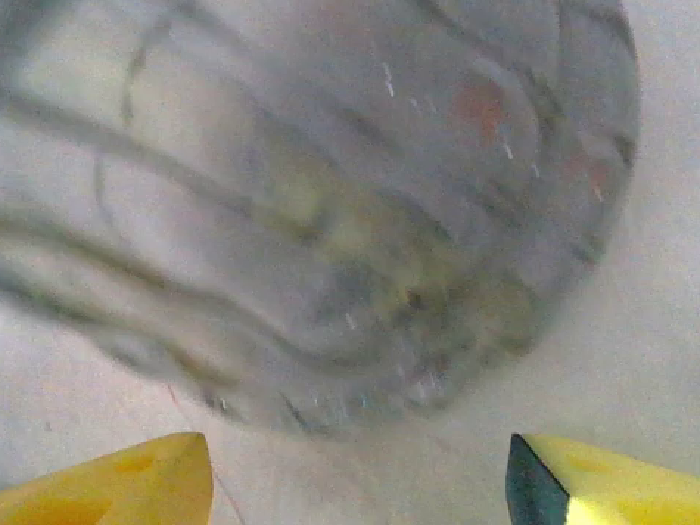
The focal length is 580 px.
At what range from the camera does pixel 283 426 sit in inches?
4.88

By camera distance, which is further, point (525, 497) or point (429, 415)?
point (429, 415)

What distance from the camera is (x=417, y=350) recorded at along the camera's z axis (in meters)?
0.112

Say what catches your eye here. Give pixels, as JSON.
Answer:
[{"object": "grey dripper", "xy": [299, 168]}]

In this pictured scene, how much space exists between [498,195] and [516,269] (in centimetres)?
1.5

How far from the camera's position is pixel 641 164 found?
0.323 feet

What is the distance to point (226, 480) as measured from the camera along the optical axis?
129mm

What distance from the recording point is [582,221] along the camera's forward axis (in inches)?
4.00

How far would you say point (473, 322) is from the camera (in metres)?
0.108

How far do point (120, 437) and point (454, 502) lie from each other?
0.087 meters

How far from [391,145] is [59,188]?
0.110 metres

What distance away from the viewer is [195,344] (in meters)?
0.139

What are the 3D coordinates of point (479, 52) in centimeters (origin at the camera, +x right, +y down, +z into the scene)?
(2.6, -4.3, 11.6)

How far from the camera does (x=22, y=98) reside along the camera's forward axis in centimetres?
19.1

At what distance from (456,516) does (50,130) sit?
6.37 inches

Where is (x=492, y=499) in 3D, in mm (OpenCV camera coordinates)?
(25, 41, 102)

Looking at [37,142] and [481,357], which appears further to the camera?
[37,142]
